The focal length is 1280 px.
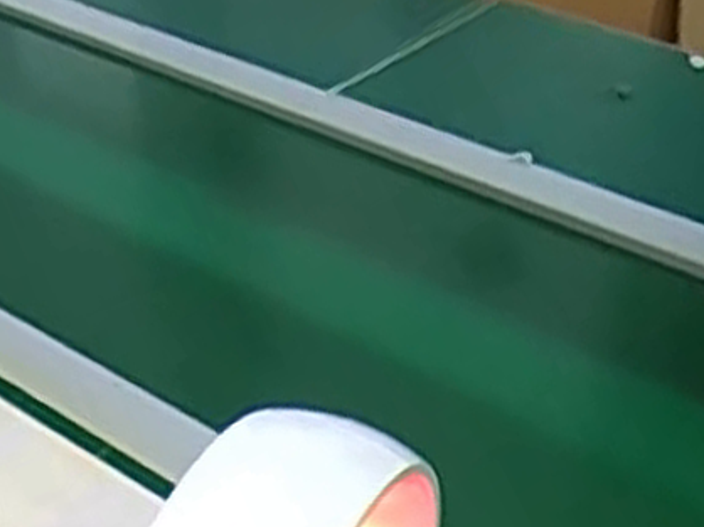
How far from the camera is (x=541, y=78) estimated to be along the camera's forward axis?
103.7 centimetres

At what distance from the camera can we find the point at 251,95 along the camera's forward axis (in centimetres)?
101.7

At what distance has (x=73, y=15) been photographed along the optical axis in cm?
108.7

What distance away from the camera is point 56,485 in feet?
1.97

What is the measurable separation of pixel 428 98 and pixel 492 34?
0.271 feet

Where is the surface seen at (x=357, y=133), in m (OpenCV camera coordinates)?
(0.004, -0.099, 0.980)

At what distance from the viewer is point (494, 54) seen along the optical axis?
1.06 metres

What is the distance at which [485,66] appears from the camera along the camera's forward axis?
105.4 centimetres

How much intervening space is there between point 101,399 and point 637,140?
51.2 centimetres

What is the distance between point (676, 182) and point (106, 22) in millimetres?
474

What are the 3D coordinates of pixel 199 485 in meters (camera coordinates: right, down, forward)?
(-0.046, 0.067, 0.385)

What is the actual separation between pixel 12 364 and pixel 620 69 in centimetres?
54.8

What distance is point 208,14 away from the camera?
4.266 ft

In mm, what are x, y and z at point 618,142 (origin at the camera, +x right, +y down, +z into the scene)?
(206, -94, 1012)

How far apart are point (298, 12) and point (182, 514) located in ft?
3.21

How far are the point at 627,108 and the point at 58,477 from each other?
569 mm

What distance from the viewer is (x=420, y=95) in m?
1.05

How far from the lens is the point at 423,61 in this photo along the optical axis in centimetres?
105.2
